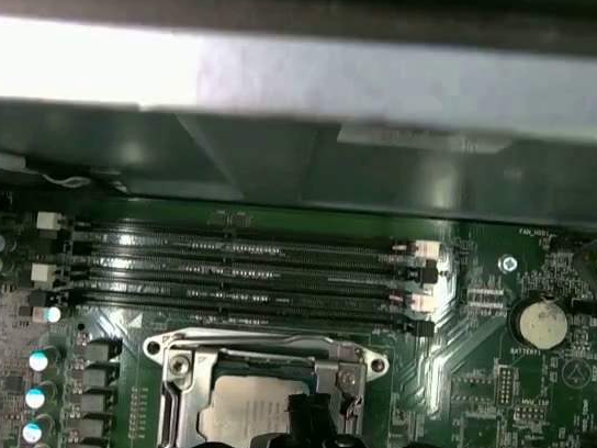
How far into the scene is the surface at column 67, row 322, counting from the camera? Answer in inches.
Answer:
7.1 in
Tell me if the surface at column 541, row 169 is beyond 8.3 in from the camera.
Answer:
no
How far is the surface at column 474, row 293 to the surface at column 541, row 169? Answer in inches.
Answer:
4.0 in
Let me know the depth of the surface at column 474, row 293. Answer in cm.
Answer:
18.7 cm
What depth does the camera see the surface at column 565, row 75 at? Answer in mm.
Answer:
35 mm
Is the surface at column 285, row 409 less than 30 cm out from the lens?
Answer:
yes
